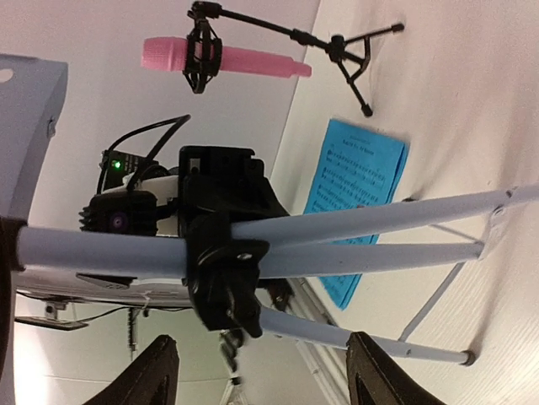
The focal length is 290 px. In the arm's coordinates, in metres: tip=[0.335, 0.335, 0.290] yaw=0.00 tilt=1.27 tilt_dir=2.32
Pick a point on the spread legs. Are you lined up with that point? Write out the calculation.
Spread legs: pixel (380, 224)
Going straight down, the gripper lands at: (519, 285)
Gap right in the image: about -0.006 m
Gap up in the image: about 0.053 m
Image right, in the arm's axes = (cos(yaw), sin(yaw)) = (cos(0.00), sin(0.00)) = (1.000, 0.000)
Image up, in the arm's axes = (-sin(yaw), cos(yaw)) = (0.000, 1.000)
Move = gap right * image right + gap up * image up = -0.006 * (1.000, 0.000) + 0.053 * (0.000, 1.000) = (-0.006, 0.053) m
New position = tip + move = (0.335, 0.335) + (-0.006, 0.053) = (0.329, 0.388) m
Distance to move = sqrt((-0.006)^2 + 0.053^2) = 0.053 m
Lined up (within 0.02 m)? 0.053 >= 0.02, so no
